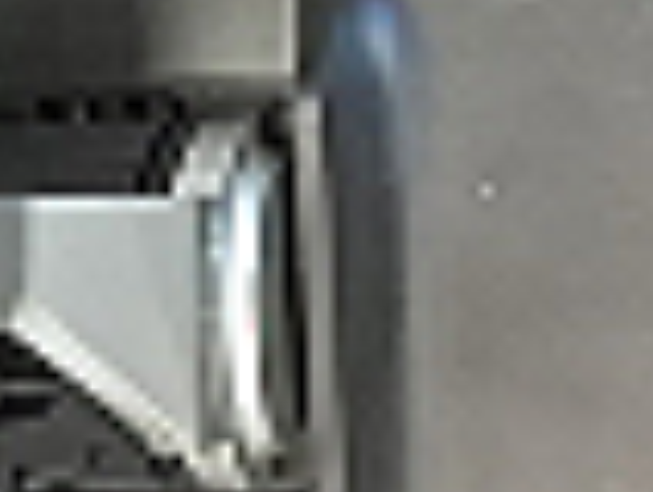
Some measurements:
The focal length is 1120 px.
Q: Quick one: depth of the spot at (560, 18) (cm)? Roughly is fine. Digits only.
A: 38
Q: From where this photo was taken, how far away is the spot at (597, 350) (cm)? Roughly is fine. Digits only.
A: 38
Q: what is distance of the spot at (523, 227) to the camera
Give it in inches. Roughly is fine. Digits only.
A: 15
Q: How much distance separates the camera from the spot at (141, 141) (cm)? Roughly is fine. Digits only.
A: 33
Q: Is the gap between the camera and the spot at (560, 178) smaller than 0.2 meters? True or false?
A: false
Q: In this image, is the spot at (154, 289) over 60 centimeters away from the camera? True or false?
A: false
